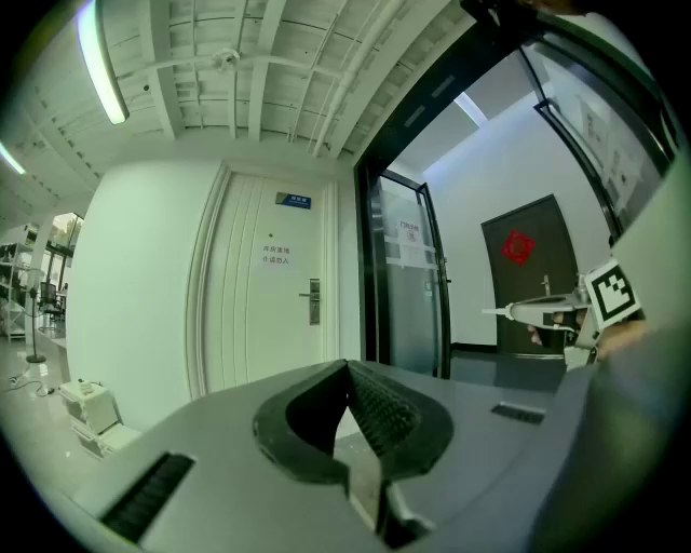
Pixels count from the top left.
What is the distance between the camera and point (x=360, y=171)? Tell me briefly.
Looks like 1.64 m.
I need the depth offset of point (x=424, y=154) relative to point (x=379, y=296), please. Tell me briefly.
Roughly 2.45 m farther from the camera.
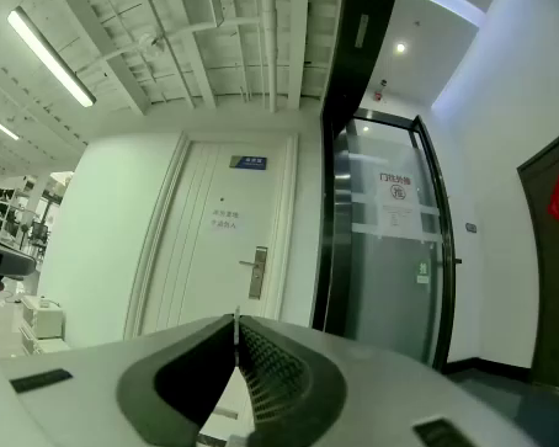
What is the distance between the camera and point (x=202, y=341)? Tell me briefly.
Looks like 0.07 m.
I need the depth offset of point (x=382, y=80) relative to point (x=232, y=336), please. Tell me briefly.
Roughly 3.12 m farther from the camera.
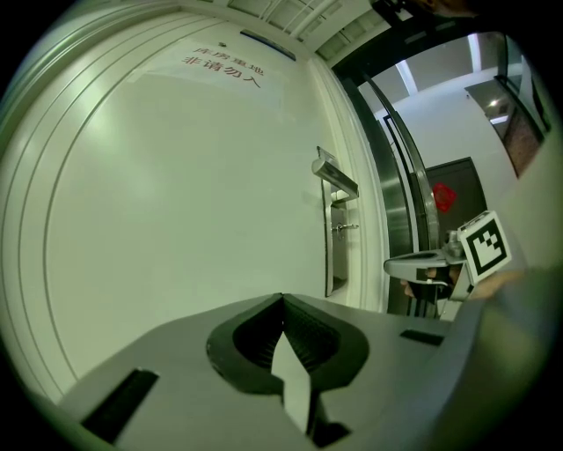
What is the distance between the camera and point (x=249, y=288)? Tell me briefly.
Looks like 0.16 m.
I need the depth offset of point (x=376, y=260) relative to point (x=278, y=152), please. Tell me briefly.
Roughly 0.08 m farther from the camera.
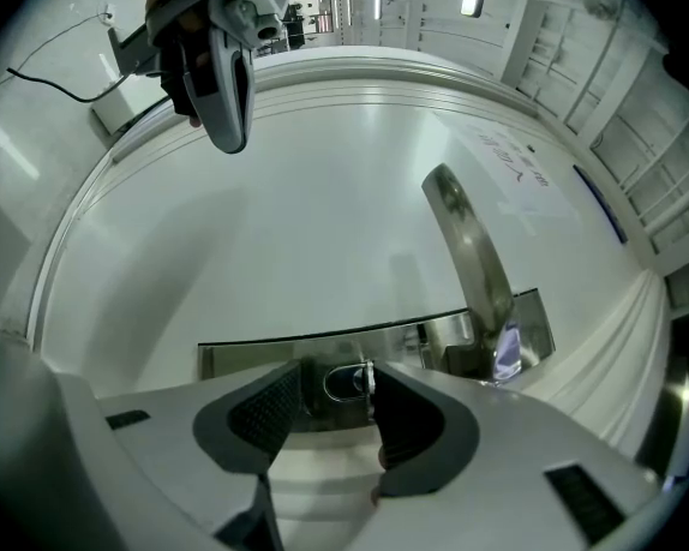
What is the distance between the camera and point (x=181, y=339)? Tell me briefly.
Looks like 0.13 m.
